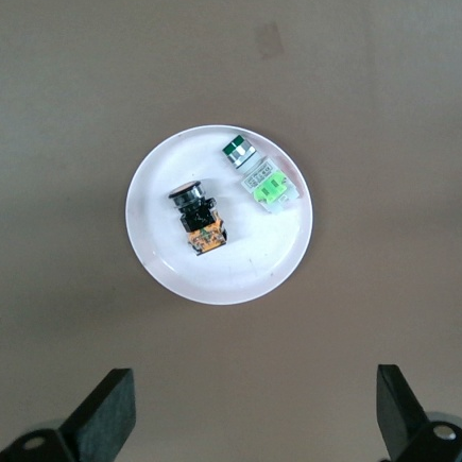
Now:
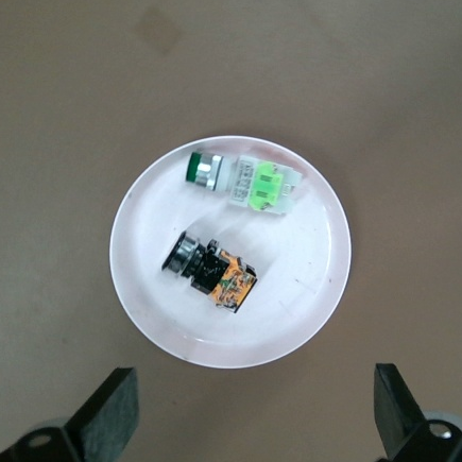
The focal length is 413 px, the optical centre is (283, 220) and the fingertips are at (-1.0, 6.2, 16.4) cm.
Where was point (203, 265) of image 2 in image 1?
[197, 212]
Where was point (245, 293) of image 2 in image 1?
[212, 247]
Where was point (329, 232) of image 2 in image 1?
[292, 243]
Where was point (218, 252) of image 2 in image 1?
[212, 209]
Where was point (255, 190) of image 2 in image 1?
[262, 186]
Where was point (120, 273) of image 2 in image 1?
[138, 180]
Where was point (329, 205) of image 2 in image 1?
[303, 227]
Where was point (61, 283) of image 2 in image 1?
[92, 159]
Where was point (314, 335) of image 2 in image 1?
[238, 303]
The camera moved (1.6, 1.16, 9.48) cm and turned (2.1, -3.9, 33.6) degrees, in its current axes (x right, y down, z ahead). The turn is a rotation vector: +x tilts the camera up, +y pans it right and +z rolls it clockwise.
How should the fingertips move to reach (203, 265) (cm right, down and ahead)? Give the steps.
In image 1: (197, 212)
Lens distortion: small
With the camera's turn undone = (197, 212) rotated by (-2.1, 3.9, -33.6) degrees = (238, 267)
Shift in x = 238 − 203 = 35 px
Pixels from centre = 238 − 283 = -45 px
Depth = (focal length × move right − pixels from centre × move ahead) / shift = (413 × 1.6 − (-45) × 9.48) / 35 = (660.8 − (-426.6)) / 35 = 1087.4 / 35 = 31.1 cm
Right of the camera = (x − centre x) × depth / focal length = (203 − 283) × 31.1 / 413 = -6.0 cm
Down from the camera = (y − centre y) × depth / focal length = (265 − 220) × 31.1 / 413 = 3.4 cm
From the fingertips = (right, down, depth) − fingertips = (-6.0, 3.4, 31.1) − (-1.0, 6.2, 16.4) = (-5.0, -2.8, 14.7) cm
Between the fingers? no
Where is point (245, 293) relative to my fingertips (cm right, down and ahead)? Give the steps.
In image 1: (212, 247)
Lens distortion: small
With the camera's turn undone = (212, 247) rotated by (-2.1, 3.9, -33.6) degrees = (270, 288)
Shift in x = 270 − 245 = 25 px
Pixels from centre = 270 − 283 = -13 px
Depth = (focal length × move right − pixels from centre × move ahead) / shift = (413 × 1.6 − (-13) × 9.48) / 25 = (660.8 − (-123.24)) / 25 = 784.04 / 25 = 31.4 cm
Right of the camera = (x − centre x) × depth / focal length = (245 − 283) × 31.4 / 413 = -2.9 cm
Down from the camera = (y − centre y) × depth / focal length = (293 − 220) × 31.4 / 413 = 5.6 cm
From the fingertips = (right, down, depth) − fingertips = (-2.9, 5.6, 31.4) − (-1.0, 6.2, 16.4) = (-1.9, -0.6, 15.0) cm
Between the fingers? no
